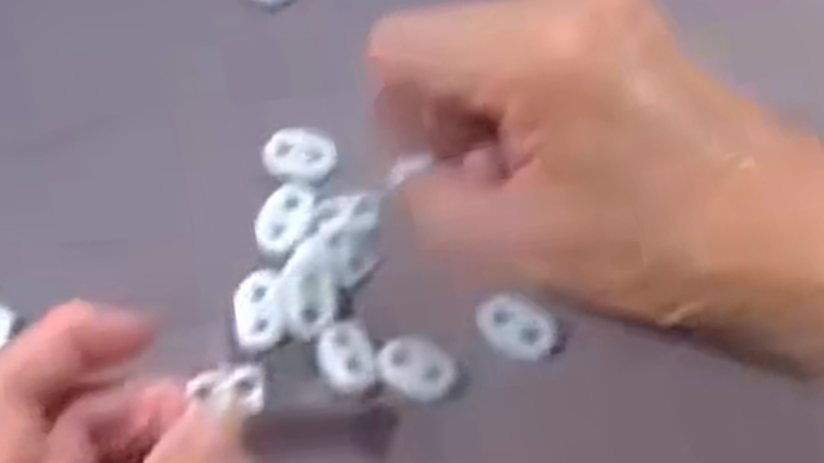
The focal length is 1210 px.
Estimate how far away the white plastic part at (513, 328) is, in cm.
34.4
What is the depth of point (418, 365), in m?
0.335
